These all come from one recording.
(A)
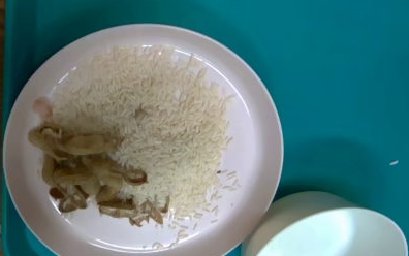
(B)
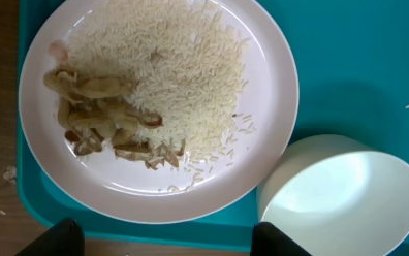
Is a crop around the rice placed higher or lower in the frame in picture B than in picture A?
higher
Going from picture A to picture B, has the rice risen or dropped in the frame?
risen
